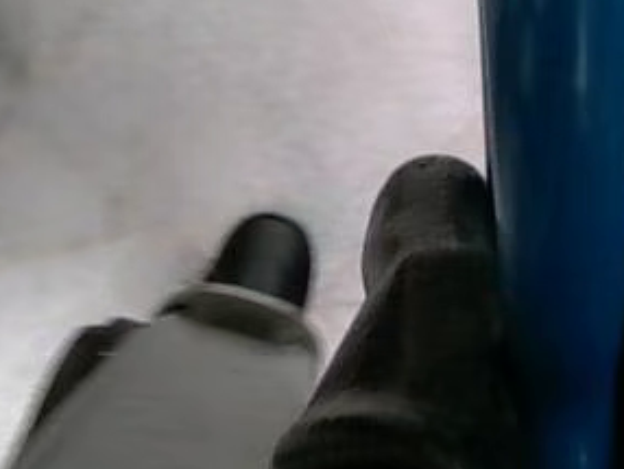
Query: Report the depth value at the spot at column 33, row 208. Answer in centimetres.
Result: 60.1 cm
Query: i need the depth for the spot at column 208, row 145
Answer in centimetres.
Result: 59.9 cm
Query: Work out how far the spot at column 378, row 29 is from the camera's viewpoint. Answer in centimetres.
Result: 59.1 cm
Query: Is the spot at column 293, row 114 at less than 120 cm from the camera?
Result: Yes
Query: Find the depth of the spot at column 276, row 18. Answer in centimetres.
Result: 58.9 cm
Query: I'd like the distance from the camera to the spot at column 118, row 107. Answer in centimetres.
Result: 59.5 cm
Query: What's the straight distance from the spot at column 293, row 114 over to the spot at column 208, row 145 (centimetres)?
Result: 6.1 cm
